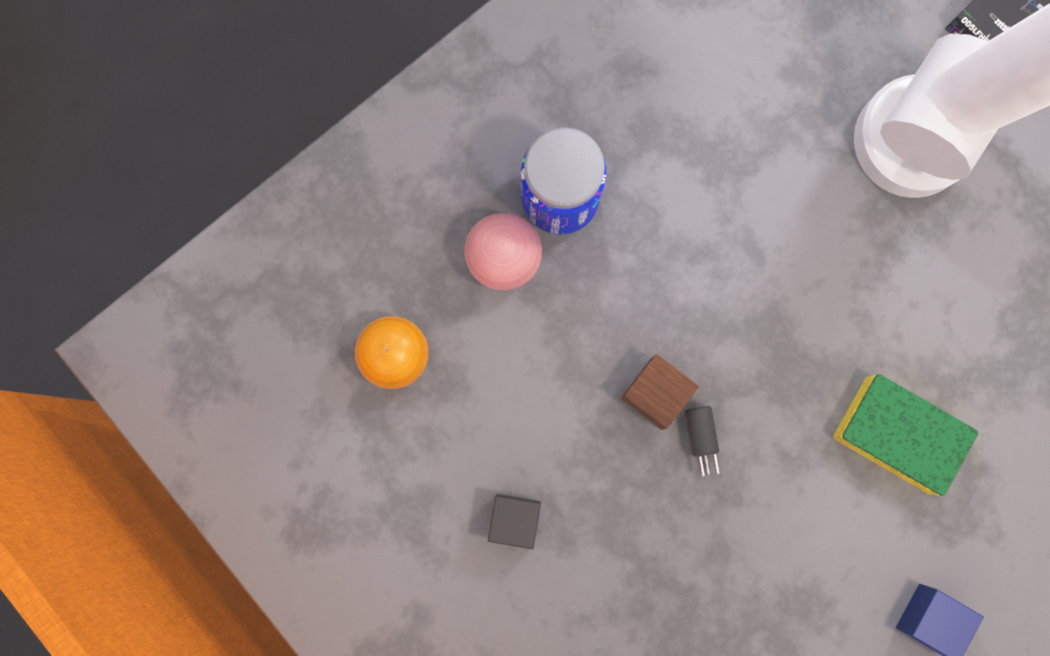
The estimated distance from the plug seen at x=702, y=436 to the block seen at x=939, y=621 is 24.4 cm.
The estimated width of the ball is 6.5 cm.
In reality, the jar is 6.7 cm wide.
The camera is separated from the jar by 89.1 cm.
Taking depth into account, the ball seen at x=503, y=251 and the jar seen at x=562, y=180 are 8.2 cm apart.
